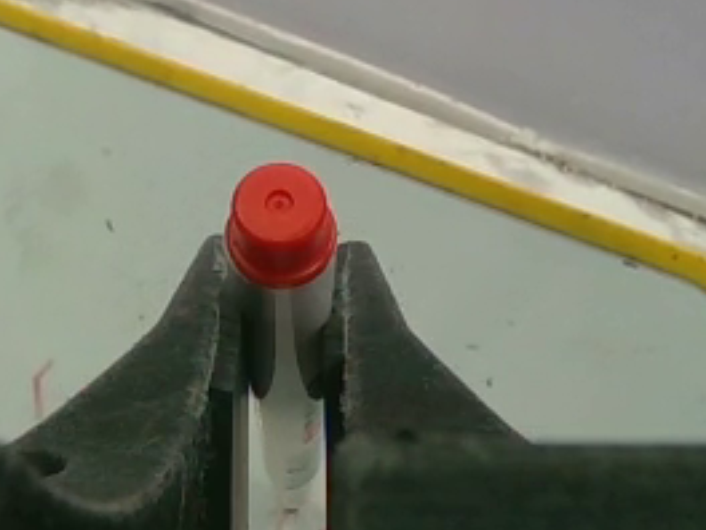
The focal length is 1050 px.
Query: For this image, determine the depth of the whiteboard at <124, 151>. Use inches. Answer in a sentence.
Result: The camera sees the whiteboard at <124, 151> at a depth of 8.8 inches.
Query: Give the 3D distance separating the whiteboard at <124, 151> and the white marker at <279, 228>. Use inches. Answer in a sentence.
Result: The segment joining the whiteboard at <124, 151> and the white marker at <279, 228> has a length of 5.2 inches.
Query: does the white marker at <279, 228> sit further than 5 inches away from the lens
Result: no
